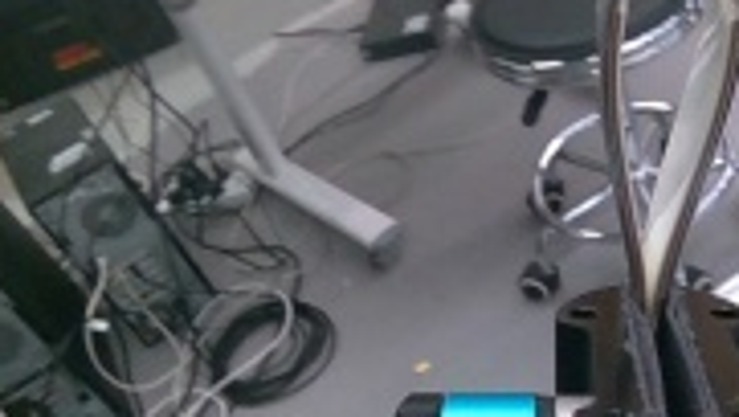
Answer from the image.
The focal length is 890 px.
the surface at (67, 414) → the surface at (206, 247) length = 1.5 feet.
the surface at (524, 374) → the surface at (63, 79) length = 5.8 feet.
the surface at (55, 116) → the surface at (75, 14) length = 3.1 feet.
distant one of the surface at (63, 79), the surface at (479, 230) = The surface at (63, 79).
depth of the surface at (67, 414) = 4.8 feet.
